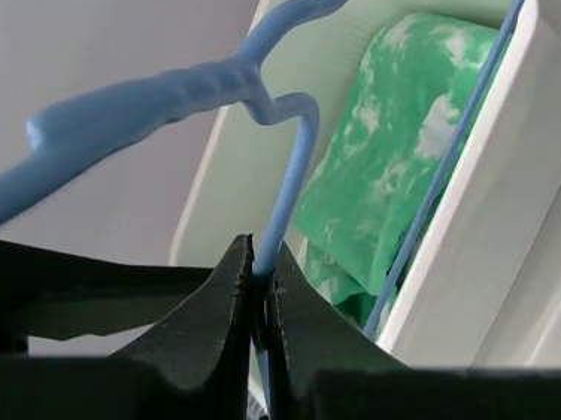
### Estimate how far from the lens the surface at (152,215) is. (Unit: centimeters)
68.7 cm

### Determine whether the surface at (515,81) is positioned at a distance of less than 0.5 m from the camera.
Yes

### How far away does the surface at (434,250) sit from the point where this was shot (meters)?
0.348 m

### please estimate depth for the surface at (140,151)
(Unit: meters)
0.640 m

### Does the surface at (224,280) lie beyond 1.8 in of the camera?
Yes

